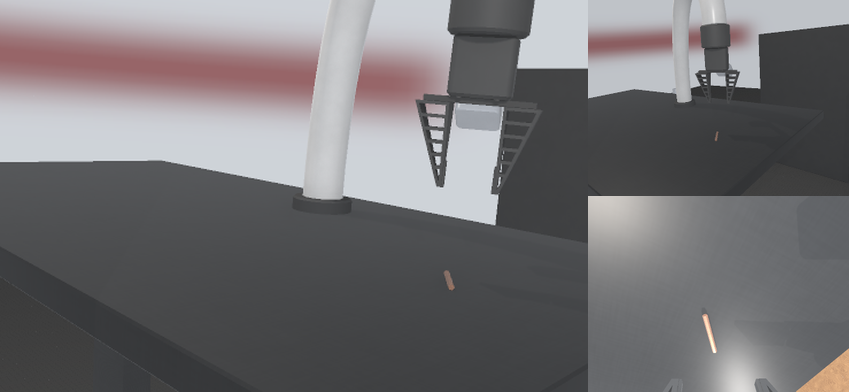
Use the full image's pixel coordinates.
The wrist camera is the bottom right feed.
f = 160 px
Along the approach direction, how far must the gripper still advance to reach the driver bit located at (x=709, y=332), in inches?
3
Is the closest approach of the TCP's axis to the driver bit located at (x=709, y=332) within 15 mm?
no
